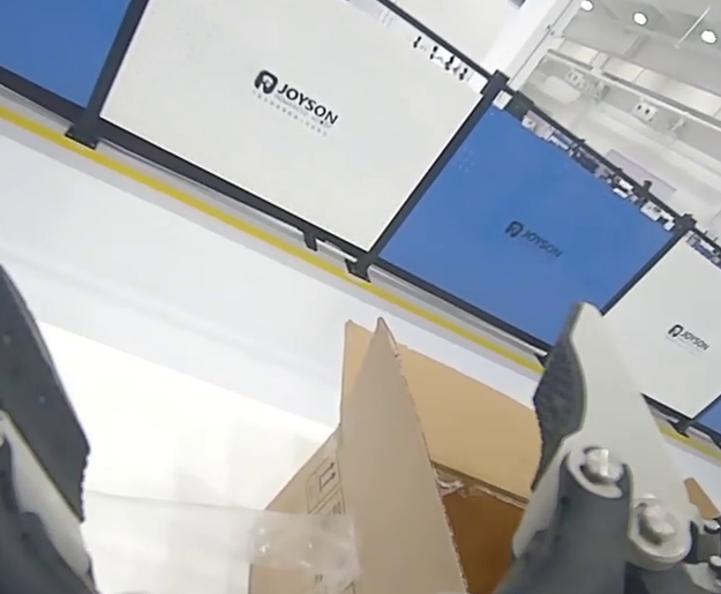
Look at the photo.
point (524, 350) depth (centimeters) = 349.3
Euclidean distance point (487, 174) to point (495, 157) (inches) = 3.6
